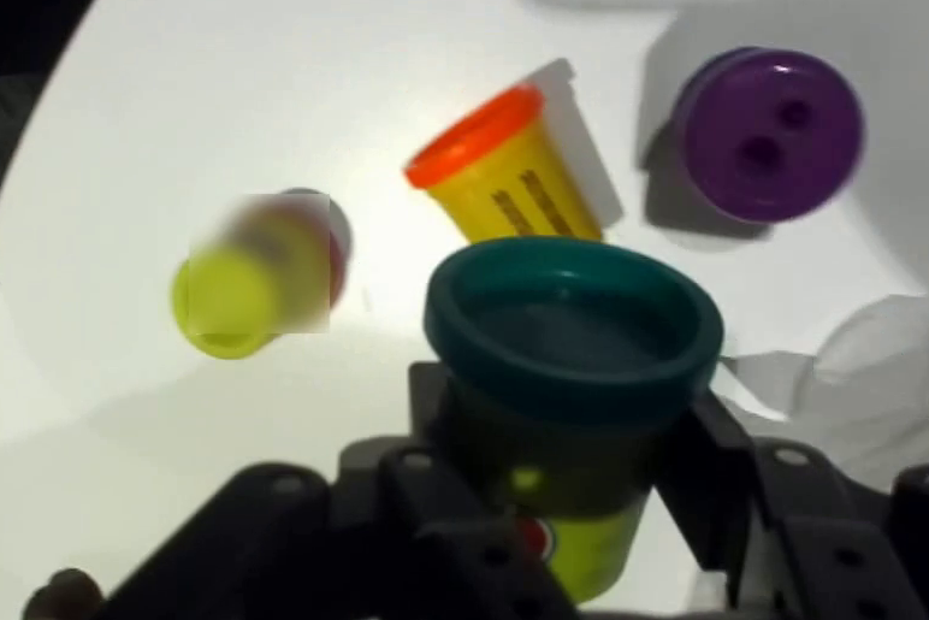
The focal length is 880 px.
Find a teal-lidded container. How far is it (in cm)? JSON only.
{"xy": [573, 326], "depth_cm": 16.7}
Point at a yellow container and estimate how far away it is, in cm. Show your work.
Location: (492, 170)
Edges: (446, 211), (562, 161)
Apparent size = √((562 − 446)² + (211 − 161)²) = 126 px
Physical size ≈ 4.1 cm
Depth = focal length × physical size ÷ apparent size = 880 × 4.1 ÷ 126 = 28.6 cm
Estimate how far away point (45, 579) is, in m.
0.425
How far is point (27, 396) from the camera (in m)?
0.396
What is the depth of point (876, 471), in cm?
28.7
